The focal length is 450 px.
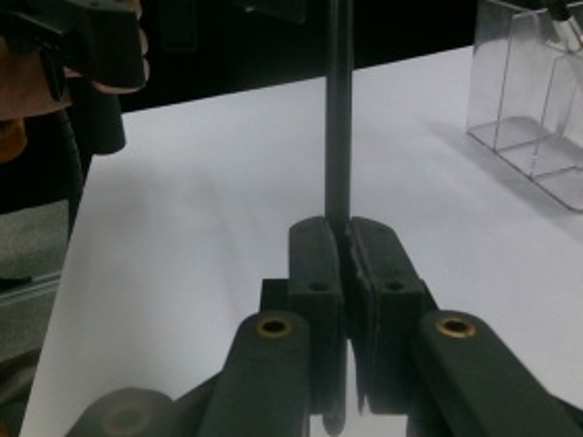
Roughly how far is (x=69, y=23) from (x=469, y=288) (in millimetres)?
203

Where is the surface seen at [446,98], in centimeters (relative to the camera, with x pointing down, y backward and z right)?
(-11.0, -41.5, 14.2)

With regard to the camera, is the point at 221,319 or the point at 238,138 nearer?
the point at 221,319

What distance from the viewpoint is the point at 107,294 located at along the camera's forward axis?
26.1cm

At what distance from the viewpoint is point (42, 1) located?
0.135 meters

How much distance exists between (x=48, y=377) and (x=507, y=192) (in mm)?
281

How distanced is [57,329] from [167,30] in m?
0.165

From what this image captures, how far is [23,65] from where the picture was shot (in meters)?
0.223

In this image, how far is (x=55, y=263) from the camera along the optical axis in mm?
1387

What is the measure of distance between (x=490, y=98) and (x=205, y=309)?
239 millimetres

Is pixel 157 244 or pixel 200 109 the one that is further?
pixel 200 109

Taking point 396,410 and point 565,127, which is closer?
point 396,410

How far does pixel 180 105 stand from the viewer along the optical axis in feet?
1.623

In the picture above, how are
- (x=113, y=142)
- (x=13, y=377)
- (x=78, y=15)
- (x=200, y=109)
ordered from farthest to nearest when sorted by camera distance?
(x=200, y=109), (x=13, y=377), (x=113, y=142), (x=78, y=15)

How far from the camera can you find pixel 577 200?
0.853 ft

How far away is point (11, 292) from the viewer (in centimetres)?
130.8

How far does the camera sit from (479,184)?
299 mm

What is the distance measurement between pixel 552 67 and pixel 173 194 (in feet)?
0.849

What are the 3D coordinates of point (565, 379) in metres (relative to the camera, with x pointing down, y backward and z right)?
(0.066, -0.180, 0.111)

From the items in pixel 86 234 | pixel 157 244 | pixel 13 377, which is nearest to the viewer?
pixel 157 244

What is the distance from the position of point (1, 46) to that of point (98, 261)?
0.131m

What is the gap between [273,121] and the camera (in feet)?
1.393

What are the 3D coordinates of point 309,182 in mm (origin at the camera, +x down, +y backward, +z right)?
(-26, -330, 13)
